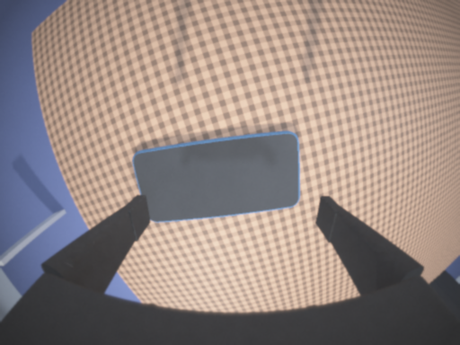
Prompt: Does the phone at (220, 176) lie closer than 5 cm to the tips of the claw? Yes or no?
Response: No

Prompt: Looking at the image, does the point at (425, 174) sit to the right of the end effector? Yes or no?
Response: Yes

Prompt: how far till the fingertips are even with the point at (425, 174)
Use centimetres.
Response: 8.9 cm

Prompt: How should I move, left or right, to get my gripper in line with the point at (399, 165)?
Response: Right

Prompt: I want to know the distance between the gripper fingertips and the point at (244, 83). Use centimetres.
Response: 11.4 cm

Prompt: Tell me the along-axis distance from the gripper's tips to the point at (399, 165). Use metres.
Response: 0.086 m

